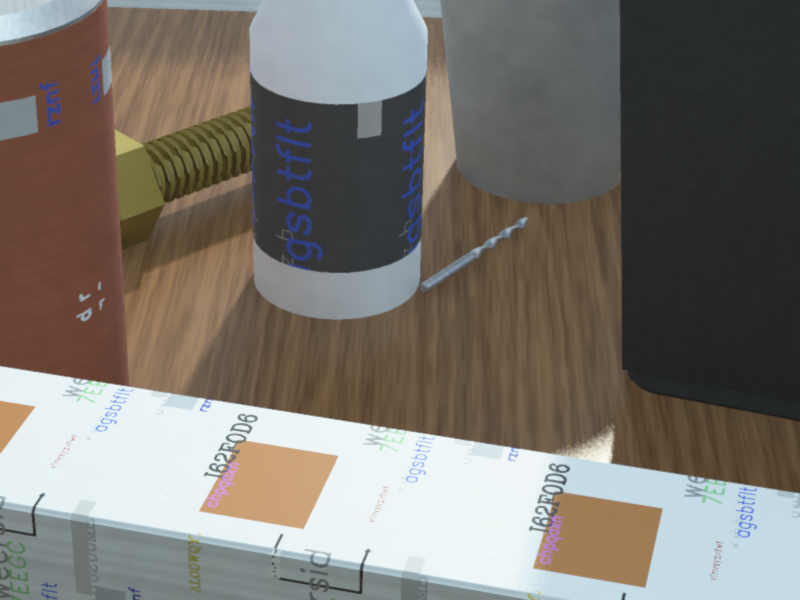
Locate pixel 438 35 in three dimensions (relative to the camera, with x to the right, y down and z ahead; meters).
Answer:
(0.014, -0.098, 0.720)

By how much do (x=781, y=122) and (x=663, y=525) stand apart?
0.135 meters

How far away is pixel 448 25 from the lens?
0.592 metres

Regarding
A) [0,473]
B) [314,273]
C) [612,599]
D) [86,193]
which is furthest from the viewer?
[314,273]

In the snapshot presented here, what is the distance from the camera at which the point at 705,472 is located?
48.2 cm

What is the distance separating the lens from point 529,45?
57.1 centimetres

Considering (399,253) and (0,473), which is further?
(399,253)

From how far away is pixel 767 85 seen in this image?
0.414 metres

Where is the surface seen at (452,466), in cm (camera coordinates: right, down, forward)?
(0.9, 2.8, 32.9)

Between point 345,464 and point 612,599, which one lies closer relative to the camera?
point 612,599

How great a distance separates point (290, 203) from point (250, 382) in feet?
0.168

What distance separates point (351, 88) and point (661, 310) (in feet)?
0.327

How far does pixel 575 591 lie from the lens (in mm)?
301

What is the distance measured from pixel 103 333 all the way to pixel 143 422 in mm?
128

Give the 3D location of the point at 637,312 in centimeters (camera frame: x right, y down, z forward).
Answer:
(6.0, 0.3, 48.8)

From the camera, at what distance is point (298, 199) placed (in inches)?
20.67

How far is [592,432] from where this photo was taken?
19.54 inches

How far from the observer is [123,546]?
0.315m

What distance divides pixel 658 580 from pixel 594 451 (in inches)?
7.31

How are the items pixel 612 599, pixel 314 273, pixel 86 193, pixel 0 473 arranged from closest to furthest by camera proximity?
pixel 612 599
pixel 0 473
pixel 86 193
pixel 314 273

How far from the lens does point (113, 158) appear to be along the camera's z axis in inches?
17.83

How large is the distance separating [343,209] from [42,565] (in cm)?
21.8
